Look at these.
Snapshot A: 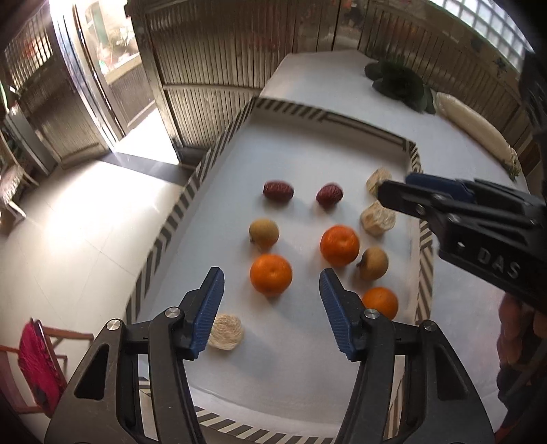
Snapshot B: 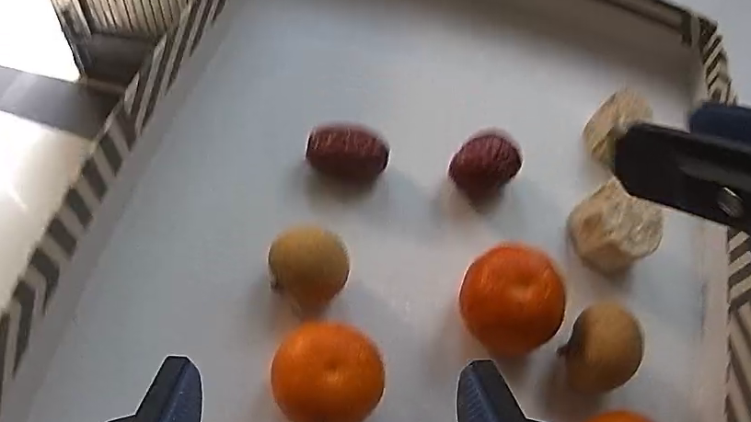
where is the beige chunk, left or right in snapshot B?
right

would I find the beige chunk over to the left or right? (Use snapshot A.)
right

